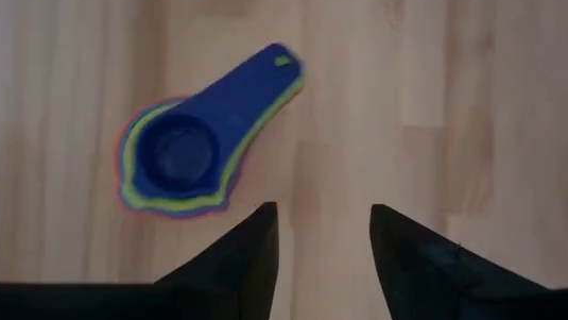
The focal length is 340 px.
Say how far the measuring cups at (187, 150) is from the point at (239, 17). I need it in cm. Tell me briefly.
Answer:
They're about 13.6cm apart.
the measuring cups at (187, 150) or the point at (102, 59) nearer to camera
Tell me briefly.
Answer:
The measuring cups at (187, 150) sits closer.
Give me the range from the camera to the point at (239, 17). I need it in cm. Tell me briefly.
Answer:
I'd estimate 29.6cm.
